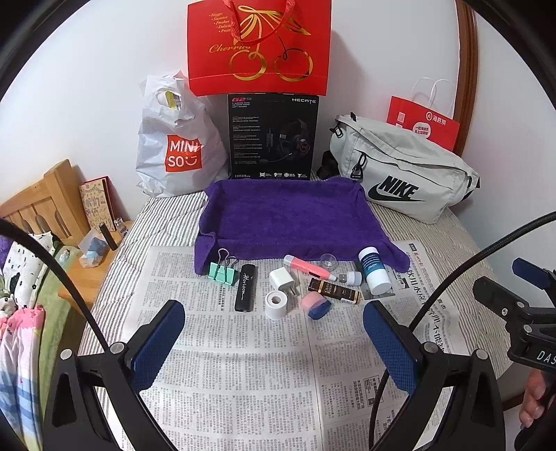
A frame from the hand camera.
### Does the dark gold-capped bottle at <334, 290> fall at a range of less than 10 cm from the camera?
no

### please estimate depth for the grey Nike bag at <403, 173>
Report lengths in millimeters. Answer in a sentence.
Measured from the camera, the grey Nike bag at <403, 173> is 409 mm away.

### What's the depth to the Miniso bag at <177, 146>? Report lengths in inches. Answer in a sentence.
The distance from the camera to the Miniso bag at <177, 146> is 15.7 in.

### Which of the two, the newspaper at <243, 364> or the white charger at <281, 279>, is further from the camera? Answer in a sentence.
When the newspaper at <243, 364> and the white charger at <281, 279> are compared by camera distance, the farther is the white charger.

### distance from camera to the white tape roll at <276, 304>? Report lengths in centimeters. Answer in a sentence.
The range from the camera to the white tape roll at <276, 304> is 26.3 cm.

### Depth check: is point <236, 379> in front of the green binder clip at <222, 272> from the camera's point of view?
yes

